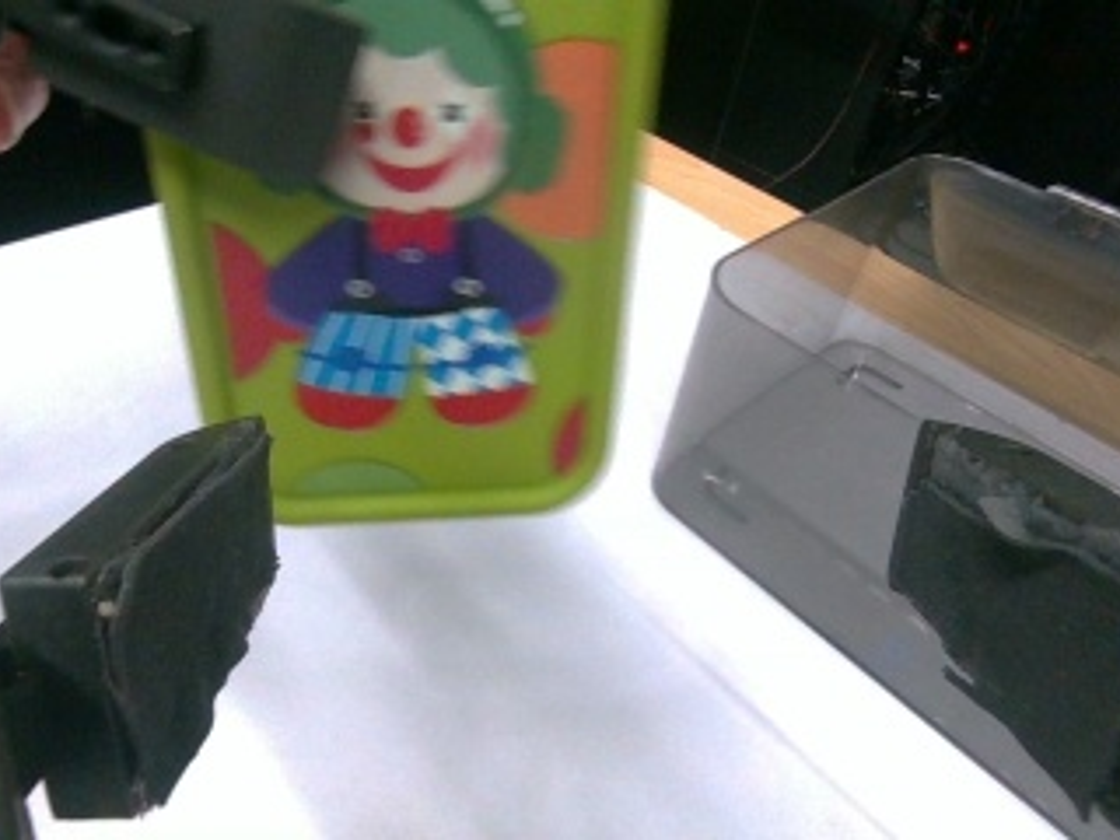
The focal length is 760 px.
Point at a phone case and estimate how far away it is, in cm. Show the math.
Pixel: (400, 292)
Edge pixels: (176, 260), (624, 260)
Apparent size = 624 - 176 = 448 px
Real size ≈ 7.2 cm
Depth = focal length × real size / apparent size = 760 × 7.2 / 448 = 12.2 cm
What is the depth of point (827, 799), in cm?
22.5
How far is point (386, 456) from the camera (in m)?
0.140
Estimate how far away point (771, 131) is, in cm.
141.7
